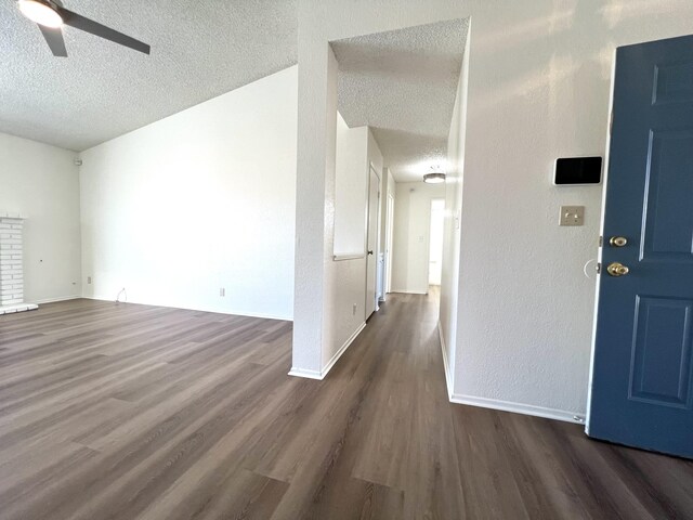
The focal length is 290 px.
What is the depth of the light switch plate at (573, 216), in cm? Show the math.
Edges: (559, 216), (584, 216)
Actual size ~ 14.1 cm
Size in the image = 584 - 559 = 25 px
Distance from the camera = focal length * actual size / size in the image = 290 * 14.1 / 25 = 163.6 cm
